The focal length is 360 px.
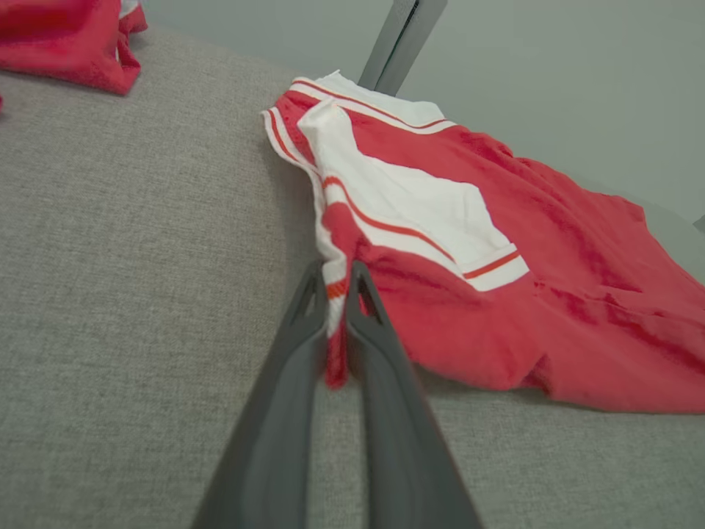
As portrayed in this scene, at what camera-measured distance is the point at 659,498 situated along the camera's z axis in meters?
0.189

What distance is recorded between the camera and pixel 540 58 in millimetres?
617

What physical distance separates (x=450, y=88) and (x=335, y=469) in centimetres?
67.5

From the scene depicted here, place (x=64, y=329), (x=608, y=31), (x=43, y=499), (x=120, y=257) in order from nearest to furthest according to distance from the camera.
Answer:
(x=43, y=499) < (x=64, y=329) < (x=120, y=257) < (x=608, y=31)

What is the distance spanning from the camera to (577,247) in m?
0.277

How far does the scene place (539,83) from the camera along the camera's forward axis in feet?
2.142

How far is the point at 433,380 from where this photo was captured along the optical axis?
169mm

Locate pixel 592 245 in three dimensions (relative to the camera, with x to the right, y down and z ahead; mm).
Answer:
(179, -14, 275)

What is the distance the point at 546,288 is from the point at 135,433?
226mm

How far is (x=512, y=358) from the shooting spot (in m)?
0.172

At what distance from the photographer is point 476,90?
2.144 ft

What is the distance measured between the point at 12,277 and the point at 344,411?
13.4cm

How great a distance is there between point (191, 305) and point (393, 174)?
13.9cm

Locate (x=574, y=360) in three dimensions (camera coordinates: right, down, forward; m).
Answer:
(0.119, 0.051, 0.199)

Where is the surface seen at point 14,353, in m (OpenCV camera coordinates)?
(-0.111, 0.030, 0.106)

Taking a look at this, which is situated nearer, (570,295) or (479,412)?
(479,412)

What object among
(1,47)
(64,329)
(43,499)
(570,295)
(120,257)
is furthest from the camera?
(570,295)

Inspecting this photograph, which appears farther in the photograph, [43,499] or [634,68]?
[634,68]

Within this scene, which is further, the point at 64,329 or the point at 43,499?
the point at 64,329

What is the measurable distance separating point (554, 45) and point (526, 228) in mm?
529

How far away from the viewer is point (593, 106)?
70.1 centimetres

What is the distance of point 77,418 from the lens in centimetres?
10.6

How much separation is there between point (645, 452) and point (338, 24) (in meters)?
0.617
